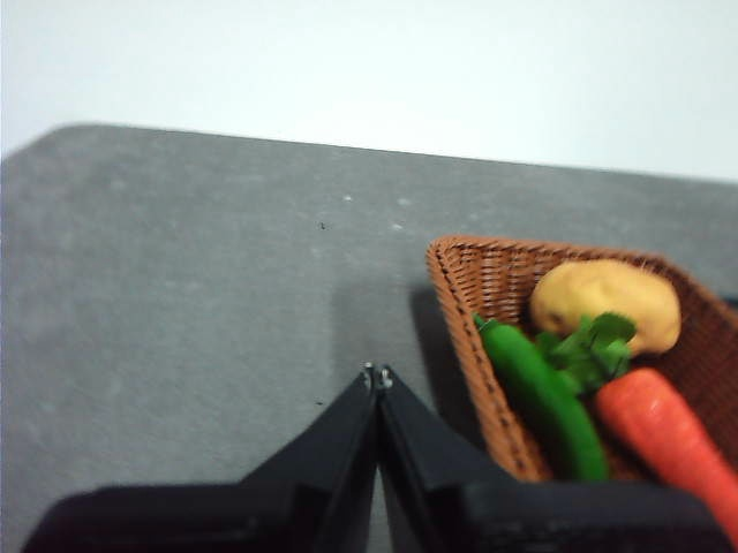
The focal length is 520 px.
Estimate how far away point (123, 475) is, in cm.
24.7
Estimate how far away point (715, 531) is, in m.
0.052
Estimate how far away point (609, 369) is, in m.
0.298
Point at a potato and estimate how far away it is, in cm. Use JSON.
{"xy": [605, 302], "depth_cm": 33.0}
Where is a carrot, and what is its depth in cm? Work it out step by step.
Position in the image: (669, 432)
Edge pixels: (662, 478), (706, 433)
Apparent size = sqrt((706 - 662)^2 + (478 - 433)^2) = 63 px
Actual size ≈ 3.3 cm
Distance from the camera = focal length * actual size / apparent size = 520 * 3.3 / 63 = 27.2 cm
